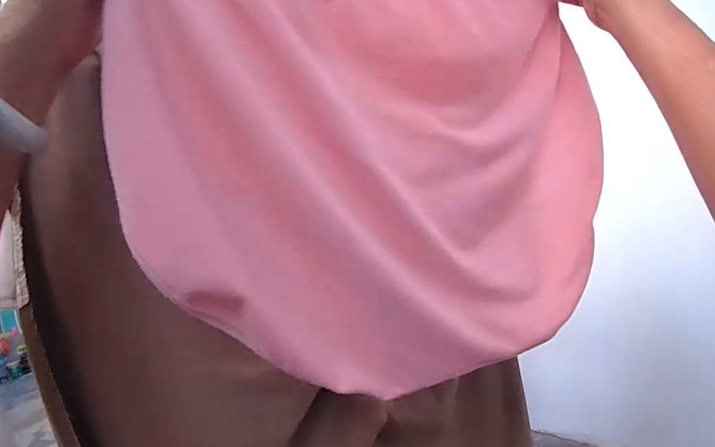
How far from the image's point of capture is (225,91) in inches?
7.16

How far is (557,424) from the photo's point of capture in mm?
711

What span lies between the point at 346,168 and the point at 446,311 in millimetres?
101

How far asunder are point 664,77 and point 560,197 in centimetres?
12.2

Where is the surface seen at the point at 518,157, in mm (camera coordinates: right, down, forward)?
(109, -48, 277)

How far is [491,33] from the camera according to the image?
0.252 meters

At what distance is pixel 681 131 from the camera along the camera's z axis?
0.647 feet

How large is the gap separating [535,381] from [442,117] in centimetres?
69.9

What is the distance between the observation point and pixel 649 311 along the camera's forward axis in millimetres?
559

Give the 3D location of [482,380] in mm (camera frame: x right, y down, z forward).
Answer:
(141, 179, 450)

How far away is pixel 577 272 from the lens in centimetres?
27.7

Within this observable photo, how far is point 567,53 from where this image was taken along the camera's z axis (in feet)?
1.001

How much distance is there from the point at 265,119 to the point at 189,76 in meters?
0.042

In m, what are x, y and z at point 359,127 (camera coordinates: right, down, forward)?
(0.000, -0.050, 0.218)

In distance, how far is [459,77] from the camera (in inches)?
9.68

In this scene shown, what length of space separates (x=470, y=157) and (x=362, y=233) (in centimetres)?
9.1

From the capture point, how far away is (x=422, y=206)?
0.239 meters
